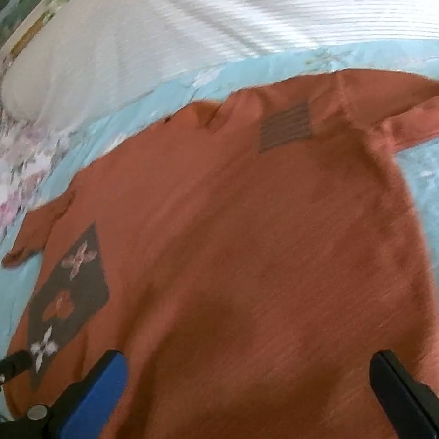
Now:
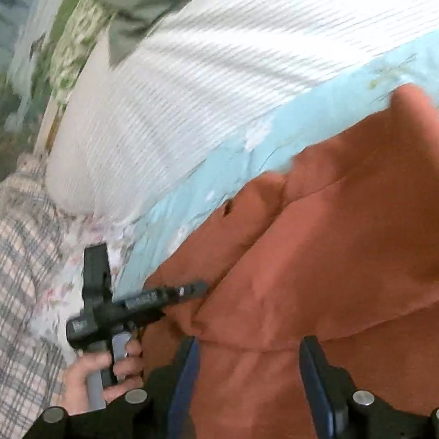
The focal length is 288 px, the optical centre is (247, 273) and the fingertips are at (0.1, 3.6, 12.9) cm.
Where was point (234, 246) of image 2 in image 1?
[166, 144]
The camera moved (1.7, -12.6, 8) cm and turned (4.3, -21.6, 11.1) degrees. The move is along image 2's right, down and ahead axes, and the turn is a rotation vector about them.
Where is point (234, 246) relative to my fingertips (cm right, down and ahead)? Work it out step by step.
In image 1: (166, 144)
Lens distortion: too large to triangulate
Estimated depth ≈ 37.7 cm
Right of the camera = (x - centre x) × depth / focal length = (234 - 247) × 37.7 / 288 = -1.7 cm
Down from the camera = (y - centre y) × depth / focal length = (246 - 273) × 37.7 / 288 = -3.5 cm
From the fingertips = (right, down, depth) - fingertips = (-1.7, -3.5, 37.7) - (0.1, 3.6, 12.9) = (-1.8, -7.1, 24.8) cm
Would closing now pinch that exact spot? no
